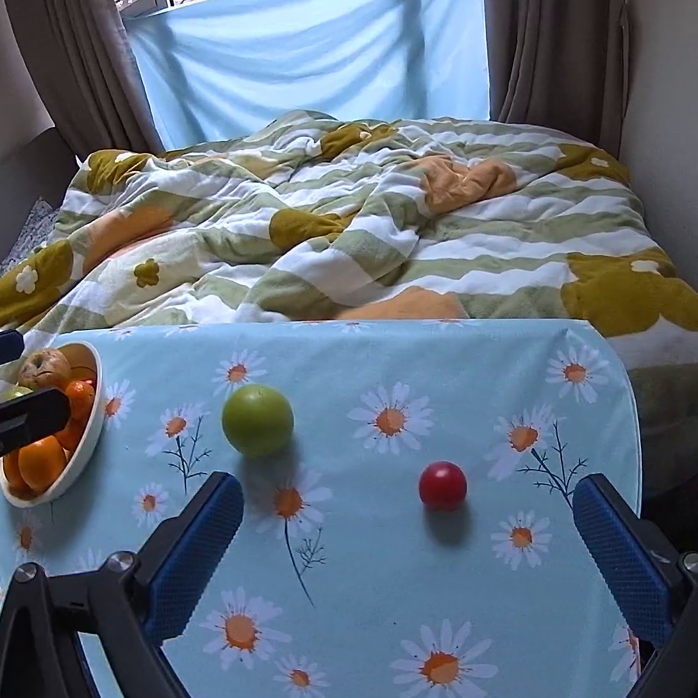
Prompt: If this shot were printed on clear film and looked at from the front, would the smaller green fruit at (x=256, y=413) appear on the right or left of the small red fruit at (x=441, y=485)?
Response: Left

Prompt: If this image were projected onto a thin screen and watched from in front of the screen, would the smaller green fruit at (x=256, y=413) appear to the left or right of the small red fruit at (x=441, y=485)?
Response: Left

